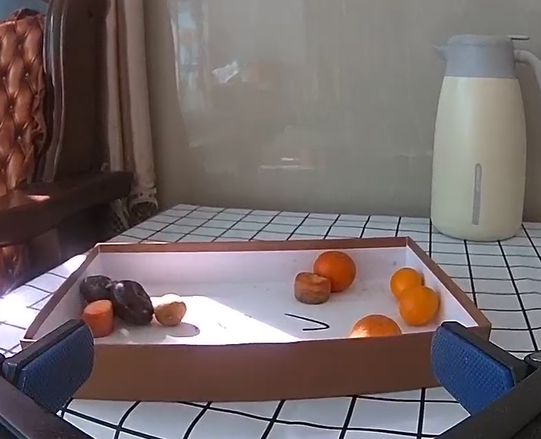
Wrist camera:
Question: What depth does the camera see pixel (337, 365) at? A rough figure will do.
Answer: Roughly 33 cm

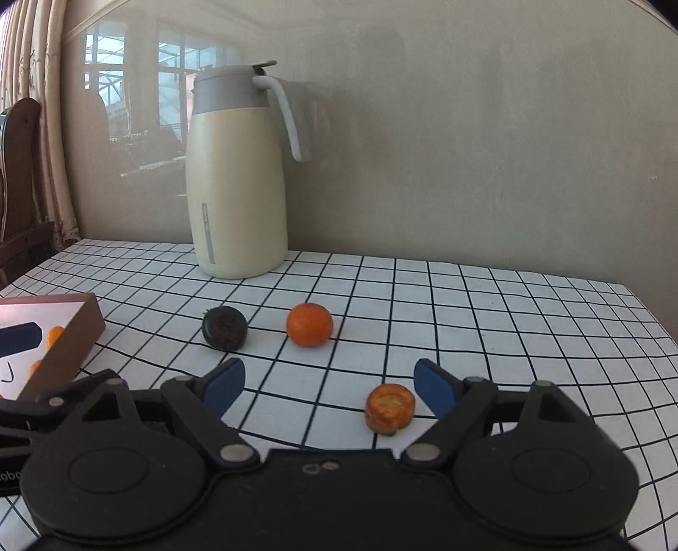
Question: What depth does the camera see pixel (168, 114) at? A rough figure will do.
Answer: Roughly 44 cm

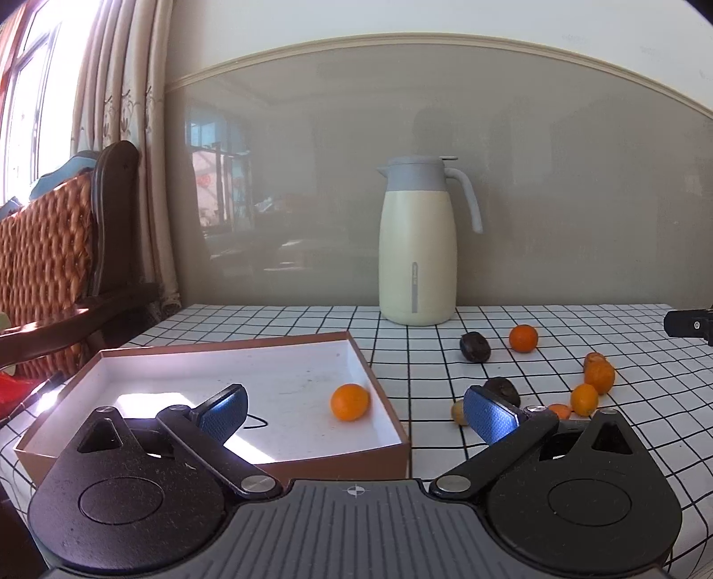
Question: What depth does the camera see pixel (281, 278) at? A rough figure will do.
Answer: Roughly 69 cm

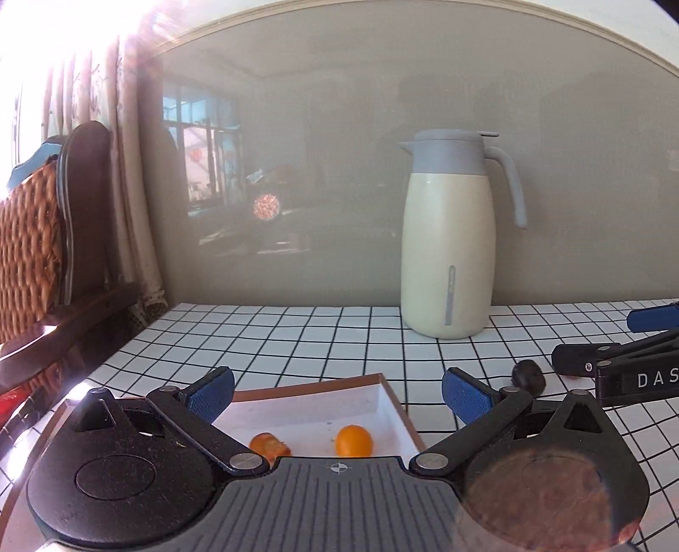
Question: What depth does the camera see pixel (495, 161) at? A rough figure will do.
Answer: Roughly 43 cm

